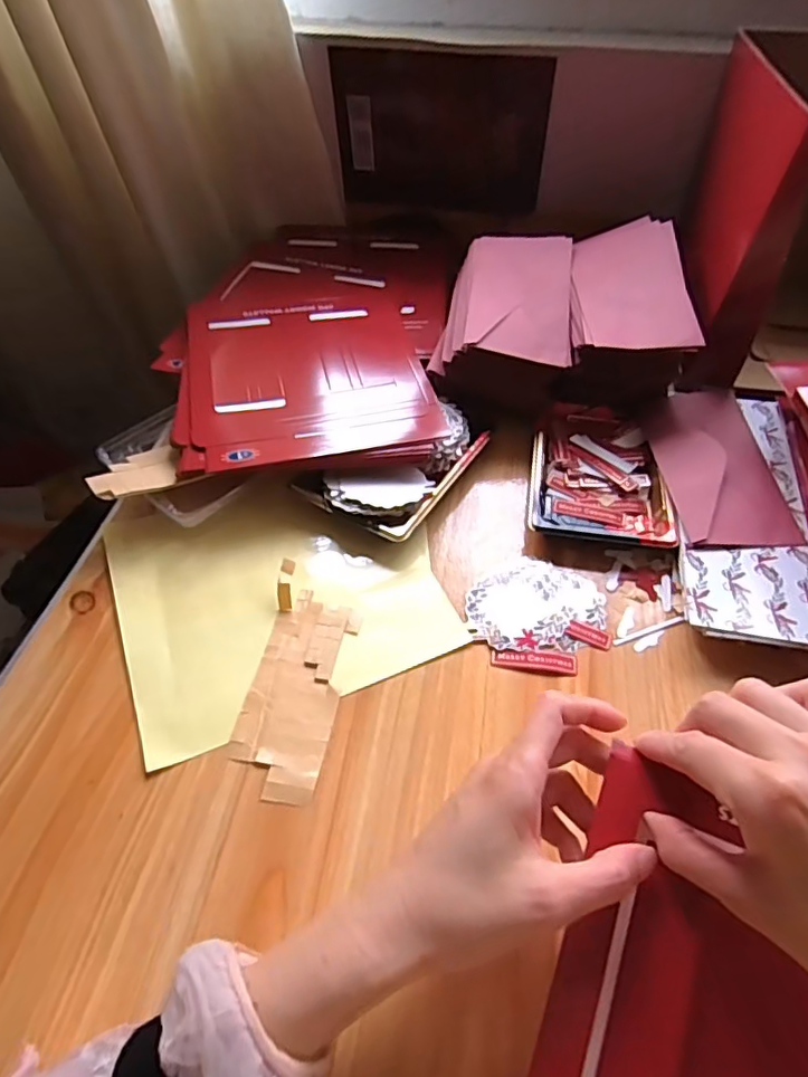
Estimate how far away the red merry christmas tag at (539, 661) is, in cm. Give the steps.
Opposite edges: (490, 658), (577, 666)
Physical span ≈ 6.0 cm
Apparent span = √((577 - 490)² + (666 - 658)²) = 87 px
Focal length ≈ 620 px
Depth = focal length × physical span / apparent span = 620 × 6.0 / 87 = 42.8 cm
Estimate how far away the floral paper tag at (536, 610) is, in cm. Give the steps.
Opposite edges: (464, 604), (607, 607)
Physical span ≈ 10.4 cm
Apparent span = √((607 - 464)² + (607 - 604)²) = 143 px
Depth = focal length × physical span / apparent span = 620 × 10.4 / 143 = 45.1 cm
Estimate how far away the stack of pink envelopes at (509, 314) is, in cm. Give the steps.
Opposite edges: (505, 236), (506, 410)
Physical span ≈ 16.7 cm
Apparent span = √((506 - 505)² + (410 - 236)²) = 174 px
Depth = focal length × physical span / apparent span = 620 × 16.7 / 174 = 59.5 cm
